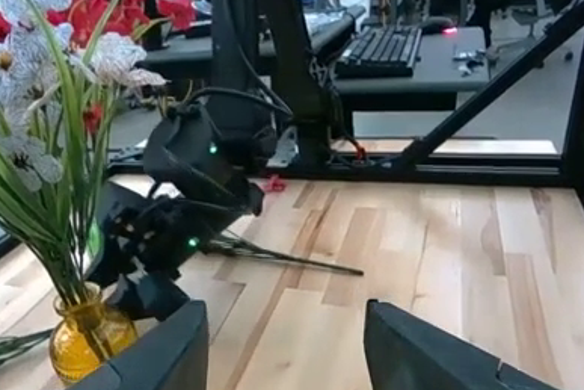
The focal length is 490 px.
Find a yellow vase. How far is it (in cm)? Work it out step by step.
Pixel: (94, 334)
Opposite edges: (50, 353), (114, 308)
Span in the image = sqrt((114 - 50)**2 + (353 - 308)**2) = 78 px
True span ~ 5.3 cm
Depth = focal length * true span / span in the image = 490 * 5.3 / 78 = 33.3 cm
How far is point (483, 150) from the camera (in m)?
0.735
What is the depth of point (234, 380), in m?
0.425
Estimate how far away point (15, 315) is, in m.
0.549
